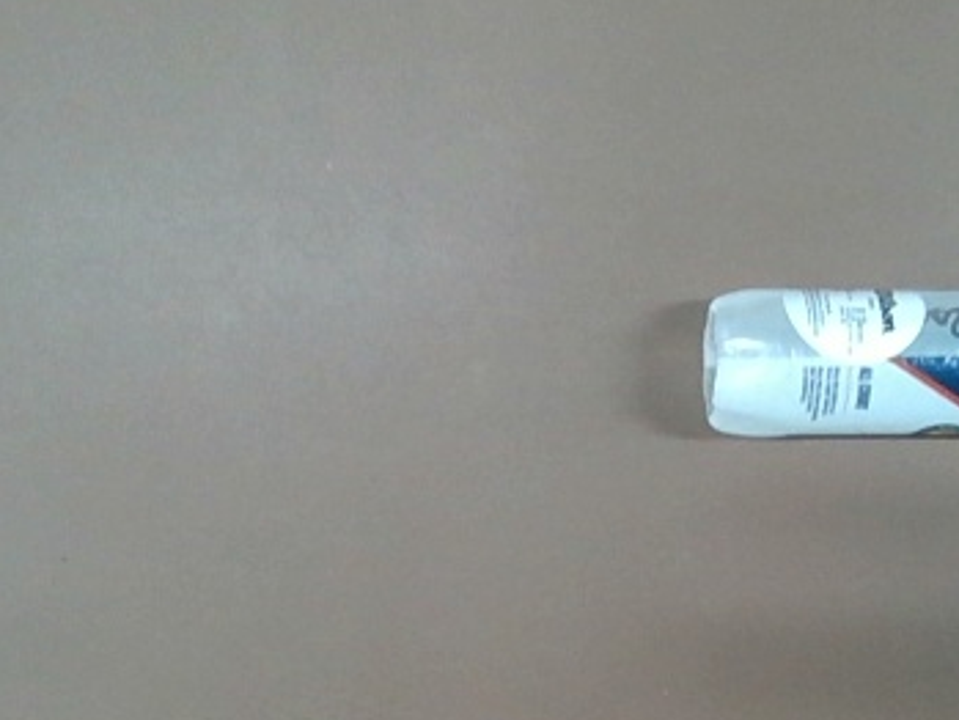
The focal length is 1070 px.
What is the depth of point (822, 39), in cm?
56.7
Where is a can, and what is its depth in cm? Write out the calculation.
Location: (800, 358)
Opposite edges: (931, 292), (931, 435)
Span in pixels = 435 - 292 = 143 px
Physical span ≈ 7.1 cm
Depth = focal length * physical span / span in pixels = 1070 * 7.1 / 143 = 53.1 cm
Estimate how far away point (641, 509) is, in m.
0.600
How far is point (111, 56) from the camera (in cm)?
57.8
